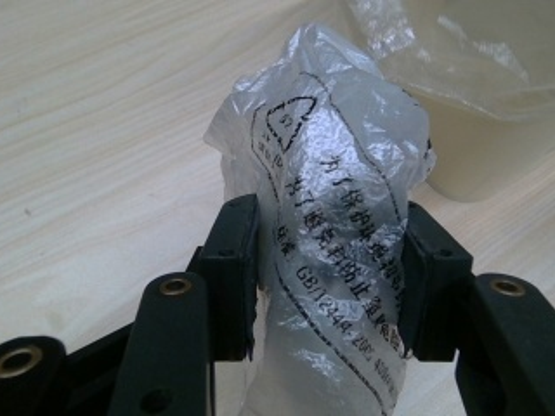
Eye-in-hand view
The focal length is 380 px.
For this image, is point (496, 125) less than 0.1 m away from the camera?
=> No.
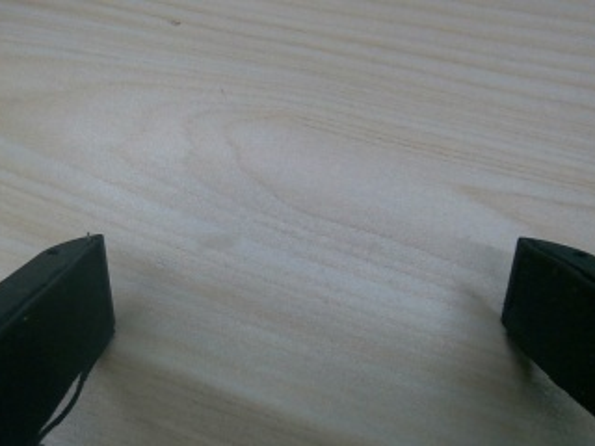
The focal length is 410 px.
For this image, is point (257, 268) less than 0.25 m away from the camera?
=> Yes.
